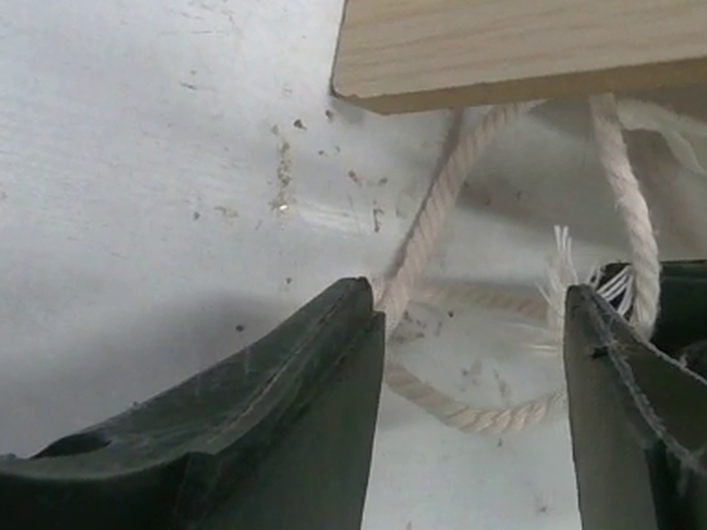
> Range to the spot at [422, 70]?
16.8 cm
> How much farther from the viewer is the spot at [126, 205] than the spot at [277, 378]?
6.6 cm
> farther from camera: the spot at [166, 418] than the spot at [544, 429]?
no
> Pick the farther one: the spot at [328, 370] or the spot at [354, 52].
the spot at [354, 52]
